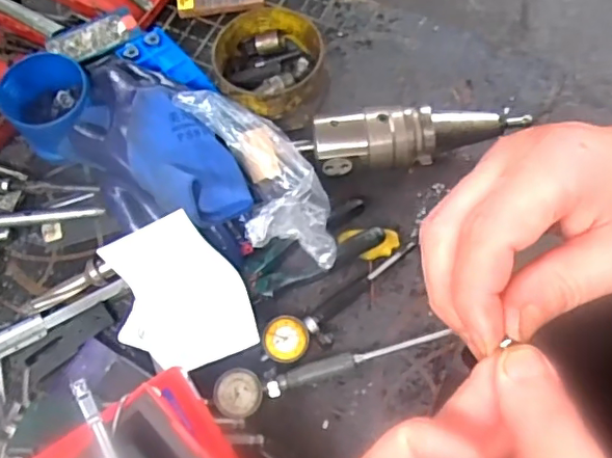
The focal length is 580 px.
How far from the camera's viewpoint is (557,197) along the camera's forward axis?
0.221 meters

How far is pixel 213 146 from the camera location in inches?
20.46

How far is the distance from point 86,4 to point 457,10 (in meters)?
1.106

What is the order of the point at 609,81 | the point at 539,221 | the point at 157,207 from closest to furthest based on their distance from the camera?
the point at 539,221 < the point at 157,207 < the point at 609,81

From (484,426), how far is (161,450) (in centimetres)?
25.7

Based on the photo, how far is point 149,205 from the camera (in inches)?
19.63

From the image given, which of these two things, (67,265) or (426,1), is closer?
(67,265)

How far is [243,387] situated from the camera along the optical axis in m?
0.498

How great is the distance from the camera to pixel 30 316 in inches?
21.25

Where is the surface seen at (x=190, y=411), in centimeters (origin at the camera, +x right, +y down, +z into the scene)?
(-8.4, 13.3, 42.3)

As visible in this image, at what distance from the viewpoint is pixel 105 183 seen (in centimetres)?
52.6

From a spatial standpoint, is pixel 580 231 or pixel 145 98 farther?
pixel 145 98

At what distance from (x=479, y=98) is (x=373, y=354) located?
29.1cm

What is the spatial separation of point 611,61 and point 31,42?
4.384 feet

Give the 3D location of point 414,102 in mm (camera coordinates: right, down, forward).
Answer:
(114, -134, 615)

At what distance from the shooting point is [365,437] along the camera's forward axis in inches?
19.56

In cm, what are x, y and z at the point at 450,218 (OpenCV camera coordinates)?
(5.9, -0.4, 23.7)

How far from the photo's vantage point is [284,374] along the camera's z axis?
0.506 meters

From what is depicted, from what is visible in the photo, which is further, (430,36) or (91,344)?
(430,36)

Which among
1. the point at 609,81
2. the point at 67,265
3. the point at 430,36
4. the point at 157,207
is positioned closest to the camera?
the point at 157,207

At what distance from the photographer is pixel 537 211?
0.218m

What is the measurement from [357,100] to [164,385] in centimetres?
35.4

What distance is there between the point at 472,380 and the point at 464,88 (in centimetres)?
44.5
